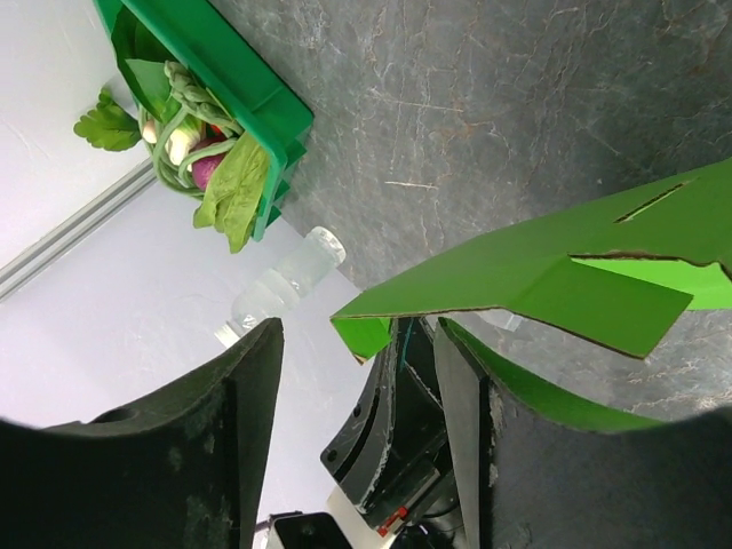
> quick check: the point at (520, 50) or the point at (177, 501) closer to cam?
point at (177, 501)
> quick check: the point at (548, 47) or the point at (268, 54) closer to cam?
point at (548, 47)
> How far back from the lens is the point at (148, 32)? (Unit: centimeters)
43.4
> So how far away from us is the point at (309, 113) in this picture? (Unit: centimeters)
41.3
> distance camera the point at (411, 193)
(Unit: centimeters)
39.7
